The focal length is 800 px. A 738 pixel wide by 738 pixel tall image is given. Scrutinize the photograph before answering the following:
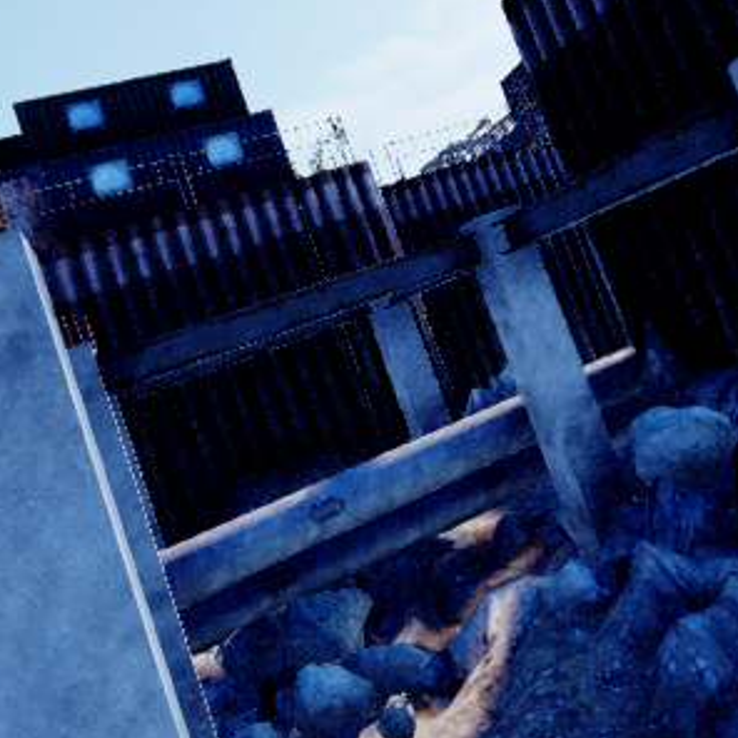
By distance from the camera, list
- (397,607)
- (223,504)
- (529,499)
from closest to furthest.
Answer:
(397,607)
(529,499)
(223,504)

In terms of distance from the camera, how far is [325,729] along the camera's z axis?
378 inches

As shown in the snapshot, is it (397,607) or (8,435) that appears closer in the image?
(8,435)

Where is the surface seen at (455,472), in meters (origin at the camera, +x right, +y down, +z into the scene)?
(1.21, 1.31, 11.17)

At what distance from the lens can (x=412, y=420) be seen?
1432 cm

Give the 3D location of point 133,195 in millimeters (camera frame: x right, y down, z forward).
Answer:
(-5842, -4460, 20055)

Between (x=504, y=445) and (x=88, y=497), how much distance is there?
8.60 m

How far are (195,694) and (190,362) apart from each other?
10.1ft

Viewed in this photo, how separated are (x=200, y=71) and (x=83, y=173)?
558 cm

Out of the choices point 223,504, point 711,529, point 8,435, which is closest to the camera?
point 8,435

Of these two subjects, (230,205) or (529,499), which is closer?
(529,499)

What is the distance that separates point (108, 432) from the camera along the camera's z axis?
8086 millimetres

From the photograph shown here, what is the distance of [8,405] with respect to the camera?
10.6 ft

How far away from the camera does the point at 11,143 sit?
24.0m

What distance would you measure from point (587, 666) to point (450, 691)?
2839 mm

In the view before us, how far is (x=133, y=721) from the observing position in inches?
130

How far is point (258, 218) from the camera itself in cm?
1844

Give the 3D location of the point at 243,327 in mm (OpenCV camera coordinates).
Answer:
(-1318, -508, 8727)

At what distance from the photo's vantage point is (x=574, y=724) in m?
6.40

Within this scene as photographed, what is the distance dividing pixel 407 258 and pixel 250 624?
5510 mm

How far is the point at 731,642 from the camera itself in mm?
5985

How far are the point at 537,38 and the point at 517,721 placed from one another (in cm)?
853

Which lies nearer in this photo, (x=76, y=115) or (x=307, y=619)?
(x=307, y=619)
